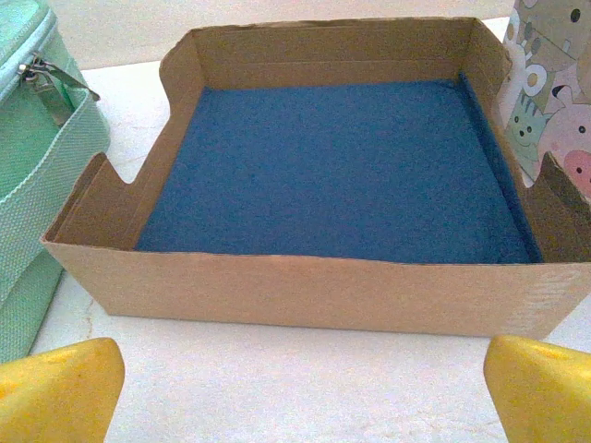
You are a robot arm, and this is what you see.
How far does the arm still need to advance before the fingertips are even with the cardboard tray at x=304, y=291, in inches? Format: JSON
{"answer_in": 1.6}
